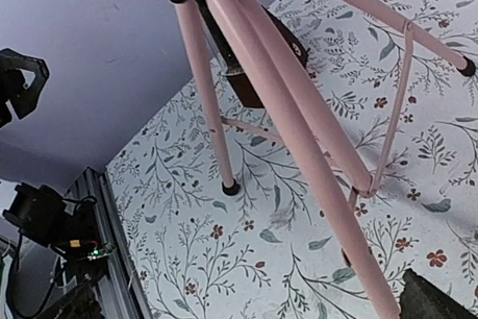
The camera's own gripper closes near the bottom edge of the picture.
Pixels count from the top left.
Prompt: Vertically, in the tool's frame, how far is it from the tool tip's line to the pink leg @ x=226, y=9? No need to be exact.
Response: 7 centimetres up

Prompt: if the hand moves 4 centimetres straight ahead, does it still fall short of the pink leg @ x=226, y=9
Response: yep

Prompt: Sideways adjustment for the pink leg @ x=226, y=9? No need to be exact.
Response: 1 centimetre left

